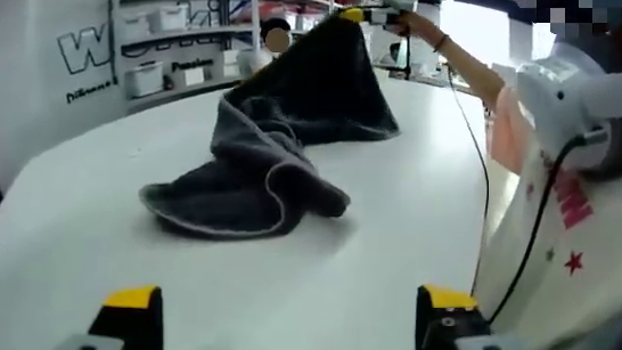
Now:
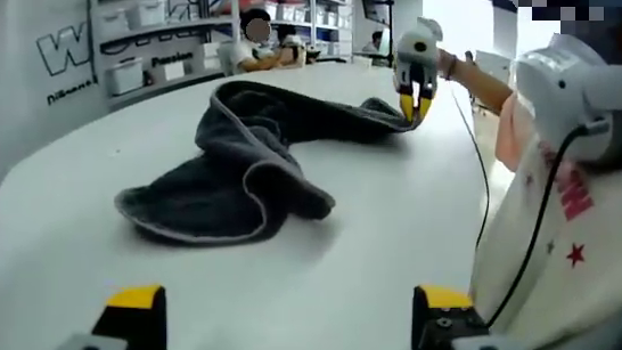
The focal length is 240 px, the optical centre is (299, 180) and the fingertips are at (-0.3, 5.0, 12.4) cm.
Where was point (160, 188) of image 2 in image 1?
[182, 185]
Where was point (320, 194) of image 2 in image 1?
[338, 193]
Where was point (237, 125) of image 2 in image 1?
[254, 129]
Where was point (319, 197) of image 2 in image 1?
[337, 196]
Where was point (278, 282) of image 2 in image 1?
[293, 273]
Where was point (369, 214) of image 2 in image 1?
[382, 214]
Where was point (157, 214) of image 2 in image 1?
[179, 208]
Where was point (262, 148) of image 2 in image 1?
[280, 150]
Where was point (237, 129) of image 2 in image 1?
[254, 132]
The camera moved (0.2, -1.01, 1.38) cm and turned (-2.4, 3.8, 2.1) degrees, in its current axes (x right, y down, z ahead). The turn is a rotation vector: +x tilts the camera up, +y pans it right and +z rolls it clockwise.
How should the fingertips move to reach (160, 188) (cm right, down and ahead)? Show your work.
In image 1: (182, 185)
Lens distortion: too large to triangulate
Depth ≈ 25.5 cm
Right of the camera ≈ -16.9 cm
Down from the camera ≈ 1.0 cm
From the fingertips = (right, down, depth) - fingertips = (-16.9, 1.0, 25.5) - (-0.3, 5.0, 12.4) = (-16.6, -4.0, 13.1) cm
Would the fingertips close on that exact spot? no
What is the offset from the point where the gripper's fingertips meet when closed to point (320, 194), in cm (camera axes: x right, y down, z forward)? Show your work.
In image 1: (338, 193)
Lens distortion: small
Corrected for the turn = (338, 193) rotated by (2.4, -3.8, -2.1) degrees = (322, 182)
Disparity in y = 182 - 194 = -12 px
Pixels from centre = 182 - 180 = 2 px
Depth = (focal length * move down - pixels from centre * move ahead) / disparity = (240 * (-1.01) - 2 * 1.38) / (-12) = (-242.4 - 2.76) / (-12) = -245.16 / (-12) = 20.4 cm
Right of the camera = (x - centre x) * depth / focal length = (320 - 299) * 20.4 / 240 = 1.8 cm
Down from the camera = (y - centre y) * depth / focal length = (194 - 180) * 20.4 / 240 = 1.2 cm
From the fingertips = (right, down, depth) - fingertips = (1.8, 1.2, 20.4) - (-0.3, 5.0, 12.4) = (2.1, -3.8, 8.0) cm
Would the fingertips close on that exact spot? no
